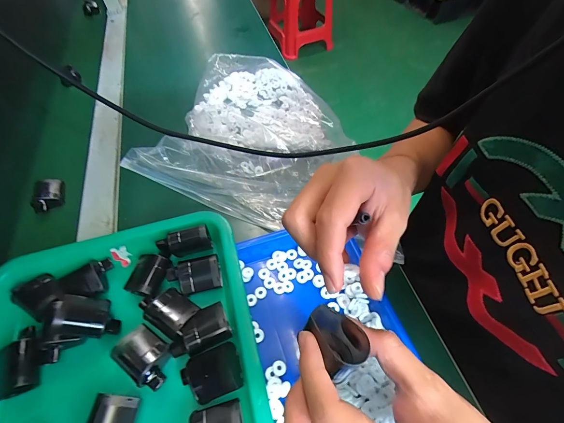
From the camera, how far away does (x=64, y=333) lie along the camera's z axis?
26.6 centimetres

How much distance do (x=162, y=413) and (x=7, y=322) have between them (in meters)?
0.189

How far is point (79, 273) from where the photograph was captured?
31.1 centimetres

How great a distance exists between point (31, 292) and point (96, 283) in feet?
0.206

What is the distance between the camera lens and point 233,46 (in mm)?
745

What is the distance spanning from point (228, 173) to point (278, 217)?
99 millimetres

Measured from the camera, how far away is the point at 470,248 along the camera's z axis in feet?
0.875

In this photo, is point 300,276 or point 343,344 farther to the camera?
point 300,276

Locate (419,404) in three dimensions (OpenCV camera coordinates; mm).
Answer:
(70, 99, 147)

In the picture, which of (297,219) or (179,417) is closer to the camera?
(297,219)

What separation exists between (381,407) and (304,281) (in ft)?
0.615

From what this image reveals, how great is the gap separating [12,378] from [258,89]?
54.5 centimetres

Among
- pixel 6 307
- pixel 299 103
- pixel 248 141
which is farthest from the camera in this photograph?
pixel 299 103

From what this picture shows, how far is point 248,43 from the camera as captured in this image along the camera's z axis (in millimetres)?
776

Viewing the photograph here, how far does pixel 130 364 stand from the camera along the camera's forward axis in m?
0.256

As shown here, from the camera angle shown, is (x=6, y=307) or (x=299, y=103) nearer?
(x=6, y=307)

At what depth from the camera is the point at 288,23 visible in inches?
83.79

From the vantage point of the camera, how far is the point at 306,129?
49.5 cm

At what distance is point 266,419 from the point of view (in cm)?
26.7

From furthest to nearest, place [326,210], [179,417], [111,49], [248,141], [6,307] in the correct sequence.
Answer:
[111,49] > [248,141] > [6,307] > [179,417] > [326,210]

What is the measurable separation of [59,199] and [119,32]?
0.667 meters

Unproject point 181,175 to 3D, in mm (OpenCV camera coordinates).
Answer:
(-139, -50, 400)

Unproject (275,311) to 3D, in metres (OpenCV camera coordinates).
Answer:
(-0.007, 0.112, 0.325)
